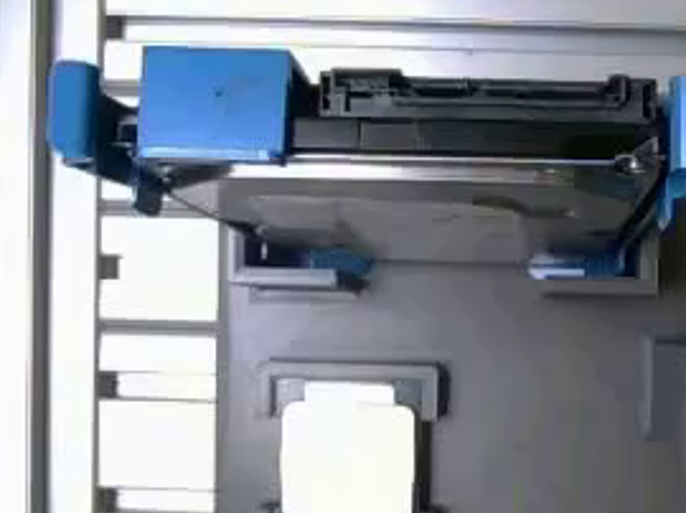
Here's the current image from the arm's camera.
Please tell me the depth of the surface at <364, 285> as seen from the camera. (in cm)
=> about 33 centimeters
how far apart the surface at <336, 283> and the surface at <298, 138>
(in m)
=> about 0.12 meters
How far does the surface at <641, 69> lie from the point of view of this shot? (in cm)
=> about 33 centimeters
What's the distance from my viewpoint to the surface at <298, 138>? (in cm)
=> about 19 centimeters
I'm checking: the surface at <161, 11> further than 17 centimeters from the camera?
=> yes
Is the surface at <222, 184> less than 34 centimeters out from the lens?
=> yes
